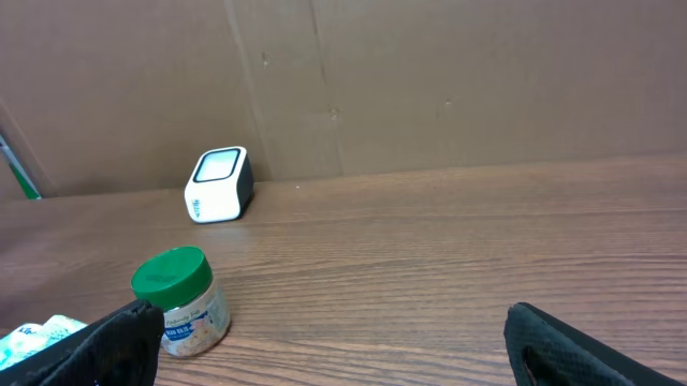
> Estimate how far the jar sits to the left or right of the gripper tips. No need to be exact.
left 145 millimeters
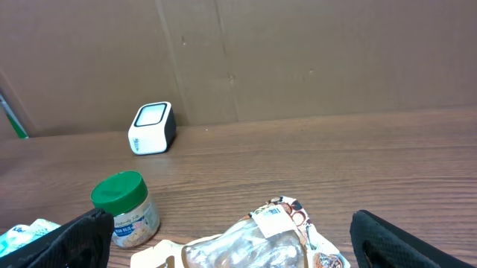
> Estimate how far the jar sits to the left or right of the gripper tips. No need to be exact.
left 145 millimeters
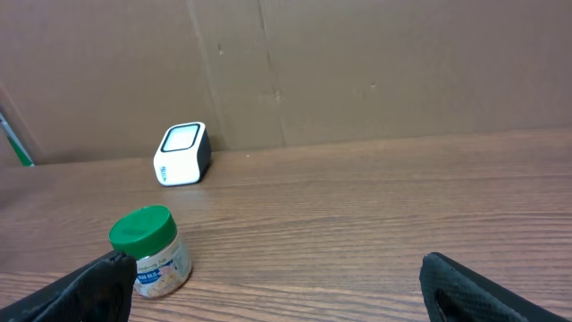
> Estimate how far the jar sits to the left or right of the gripper tips. No need to be exact.
left 143 millimeters
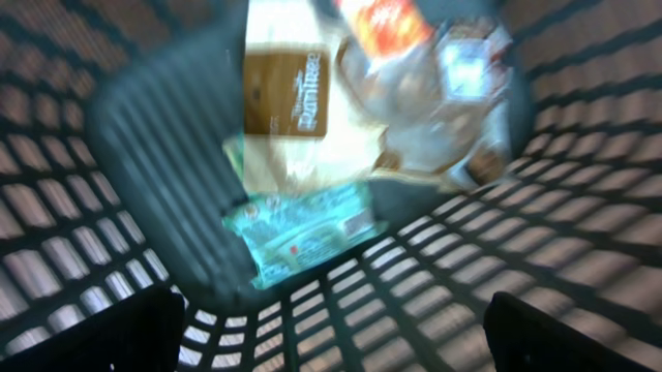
> Estimate how far the brown label seen at 286,75 sits to the left or right of the gripper tips. No need to be exact.
left 34 millimeters
